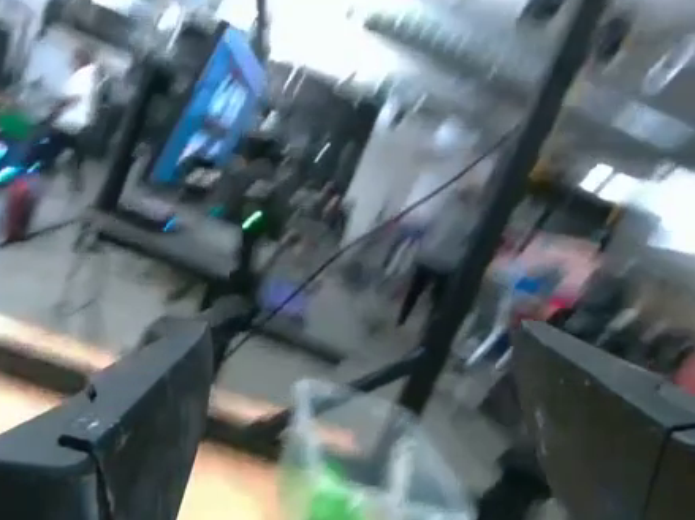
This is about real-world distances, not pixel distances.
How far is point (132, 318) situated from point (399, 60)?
10.089 ft

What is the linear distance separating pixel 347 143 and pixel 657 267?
2.705 meters

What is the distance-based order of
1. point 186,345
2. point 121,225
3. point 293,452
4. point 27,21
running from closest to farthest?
point 186,345, point 293,452, point 121,225, point 27,21

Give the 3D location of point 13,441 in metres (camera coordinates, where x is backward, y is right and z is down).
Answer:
(-0.056, -0.039, 0.022)

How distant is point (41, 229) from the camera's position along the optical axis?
3620mm

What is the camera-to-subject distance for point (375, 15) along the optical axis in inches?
171.03

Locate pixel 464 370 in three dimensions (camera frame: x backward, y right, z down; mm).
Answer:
(-4131, 911, 875)

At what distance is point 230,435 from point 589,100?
14.403 feet

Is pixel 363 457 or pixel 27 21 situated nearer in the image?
pixel 363 457

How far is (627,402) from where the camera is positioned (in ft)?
0.237

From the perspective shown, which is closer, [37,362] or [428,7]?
[37,362]

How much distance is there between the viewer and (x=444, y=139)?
4.577 meters

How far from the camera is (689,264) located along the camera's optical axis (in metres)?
4.163

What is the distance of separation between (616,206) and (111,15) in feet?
14.617

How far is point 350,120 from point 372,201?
0.729 m

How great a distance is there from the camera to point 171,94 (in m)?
1.167

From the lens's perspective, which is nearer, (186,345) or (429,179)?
(186,345)

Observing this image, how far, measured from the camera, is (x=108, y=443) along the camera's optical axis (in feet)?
0.194

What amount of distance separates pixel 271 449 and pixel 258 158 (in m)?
0.434

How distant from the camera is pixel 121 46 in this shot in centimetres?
407.9

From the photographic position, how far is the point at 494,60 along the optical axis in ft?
14.551

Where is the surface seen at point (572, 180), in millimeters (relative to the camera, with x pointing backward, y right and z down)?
(-4498, 1870, -662)

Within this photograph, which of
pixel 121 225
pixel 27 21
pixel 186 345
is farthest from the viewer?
pixel 27 21
